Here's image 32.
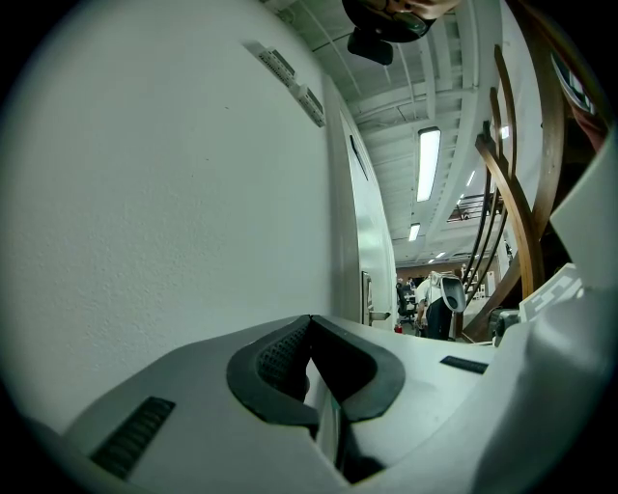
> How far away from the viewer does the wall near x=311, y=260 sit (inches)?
7.3
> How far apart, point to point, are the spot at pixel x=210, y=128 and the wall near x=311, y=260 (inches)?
6.7
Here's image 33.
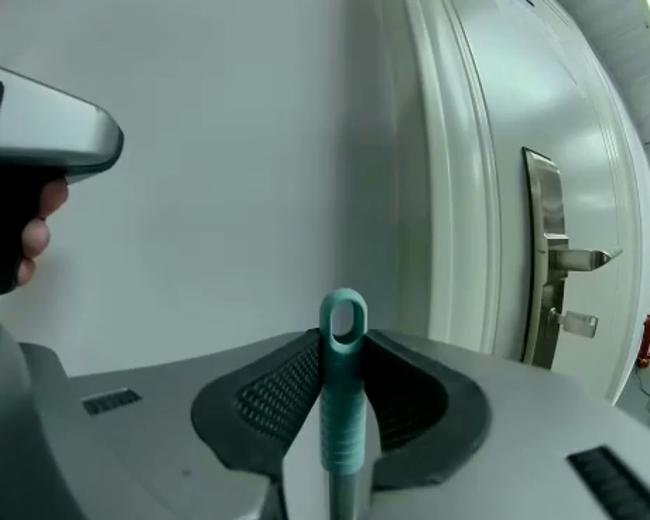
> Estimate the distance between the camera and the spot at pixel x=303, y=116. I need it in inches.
5.2
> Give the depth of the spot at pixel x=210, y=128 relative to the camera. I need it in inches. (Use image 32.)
3.2
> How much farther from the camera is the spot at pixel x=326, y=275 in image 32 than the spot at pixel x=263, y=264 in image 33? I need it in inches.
3.1
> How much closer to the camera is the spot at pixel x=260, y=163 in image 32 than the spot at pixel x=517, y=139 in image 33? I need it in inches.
1.9
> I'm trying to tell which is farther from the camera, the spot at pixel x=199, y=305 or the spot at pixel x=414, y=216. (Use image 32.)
spot at pixel x=414, y=216
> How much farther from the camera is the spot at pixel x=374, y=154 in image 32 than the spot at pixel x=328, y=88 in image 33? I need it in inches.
55.2
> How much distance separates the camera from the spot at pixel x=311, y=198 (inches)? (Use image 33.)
5.5
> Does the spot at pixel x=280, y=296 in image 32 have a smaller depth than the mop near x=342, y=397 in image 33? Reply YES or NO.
NO
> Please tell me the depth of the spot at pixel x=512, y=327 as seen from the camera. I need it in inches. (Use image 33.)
7.7
